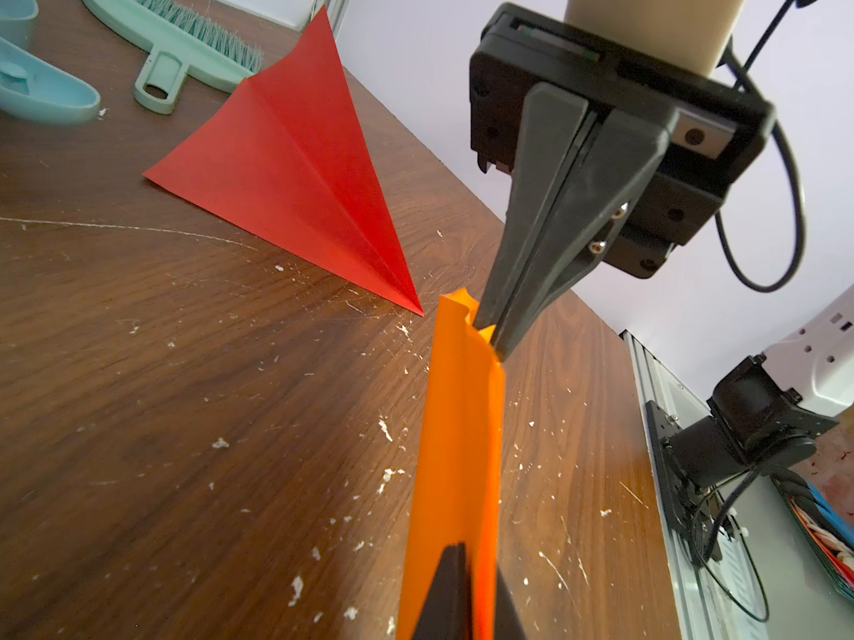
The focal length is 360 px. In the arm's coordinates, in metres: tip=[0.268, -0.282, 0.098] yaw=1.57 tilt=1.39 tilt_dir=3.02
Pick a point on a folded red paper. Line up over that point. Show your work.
Folded red paper: at (293, 165)
Spot straight below the gripper: (346, 633)
Error right in the image ≈ -0.129 m
Error up in the image ≈ 0.282 m
Image right, in the arm's axes = (cos(yaw), sin(yaw)) = (cos(1.57), sin(1.57)) = (0.001, 1.000)
Image up, in the arm's axes = (-sin(yaw), cos(yaw)) = (-1.000, 0.001)
Move = error right × image right + error up × image up = -0.129 × (0.001, 1.000) + 0.282 × (-1.000, 0.001) = (-0.282, -0.129) m
Goal = tip + move = (0.268, -0.282) + (-0.282, -0.129) = (-0.014, -0.411) m
Distance to move = √((-0.282)² + (-0.129)²) = 0.310 m
Lined up to begin with (within 0.02 m)? 0.310 ≥ 0.02, so no
